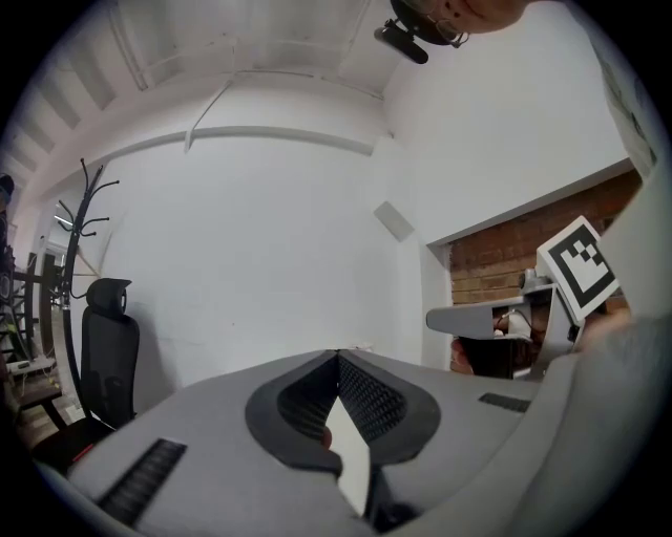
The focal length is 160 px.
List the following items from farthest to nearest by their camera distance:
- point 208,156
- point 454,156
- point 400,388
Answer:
point 208,156, point 454,156, point 400,388

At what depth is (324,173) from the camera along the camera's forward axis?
90.8cm

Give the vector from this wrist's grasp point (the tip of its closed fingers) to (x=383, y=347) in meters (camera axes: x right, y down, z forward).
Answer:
(0.247, 0.386, 0.687)

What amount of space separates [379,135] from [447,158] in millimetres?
705

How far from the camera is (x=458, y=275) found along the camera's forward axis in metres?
0.732

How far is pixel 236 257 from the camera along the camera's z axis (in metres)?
0.696

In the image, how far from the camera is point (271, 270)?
2.396 feet

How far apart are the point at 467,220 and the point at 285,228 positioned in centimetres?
85.9

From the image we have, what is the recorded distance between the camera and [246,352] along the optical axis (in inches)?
24.62

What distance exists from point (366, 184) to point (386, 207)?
284mm

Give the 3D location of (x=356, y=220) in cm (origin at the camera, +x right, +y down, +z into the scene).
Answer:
(11.2, -27.7, 89.9)

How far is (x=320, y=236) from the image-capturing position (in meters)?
0.826

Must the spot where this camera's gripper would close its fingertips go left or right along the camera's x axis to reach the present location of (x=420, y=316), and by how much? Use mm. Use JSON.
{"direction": "right", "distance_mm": 411}

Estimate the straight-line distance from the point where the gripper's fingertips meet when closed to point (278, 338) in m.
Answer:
0.692

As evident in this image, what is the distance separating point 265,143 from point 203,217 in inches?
25.17

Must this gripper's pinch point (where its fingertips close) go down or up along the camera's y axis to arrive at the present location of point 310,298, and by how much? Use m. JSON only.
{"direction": "down", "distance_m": 0.095}

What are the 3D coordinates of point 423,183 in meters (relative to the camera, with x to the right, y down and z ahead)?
(0.504, -0.498, 0.793)

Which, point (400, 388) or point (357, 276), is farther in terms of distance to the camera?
point (357, 276)

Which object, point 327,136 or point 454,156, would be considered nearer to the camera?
point 454,156

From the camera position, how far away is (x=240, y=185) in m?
0.760

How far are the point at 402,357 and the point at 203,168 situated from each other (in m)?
1.659

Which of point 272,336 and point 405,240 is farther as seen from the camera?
point 405,240

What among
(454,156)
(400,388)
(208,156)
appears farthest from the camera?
(208,156)

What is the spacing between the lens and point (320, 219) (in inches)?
33.18

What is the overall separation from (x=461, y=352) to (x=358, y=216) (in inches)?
34.17

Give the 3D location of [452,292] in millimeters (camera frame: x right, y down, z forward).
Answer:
(636, 134, 761)

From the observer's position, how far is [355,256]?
85.6cm
